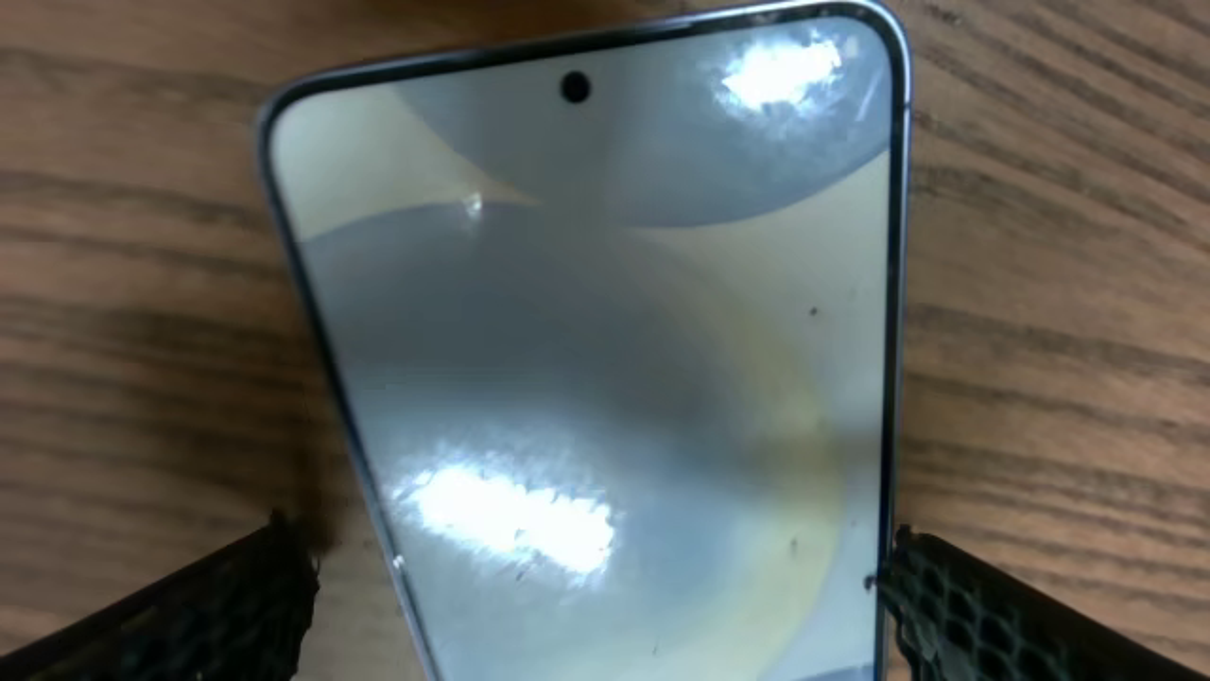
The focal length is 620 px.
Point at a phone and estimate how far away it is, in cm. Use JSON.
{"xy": [590, 210], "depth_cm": 7.7}
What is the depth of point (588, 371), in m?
0.09
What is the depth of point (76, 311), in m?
0.09
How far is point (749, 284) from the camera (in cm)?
8.2
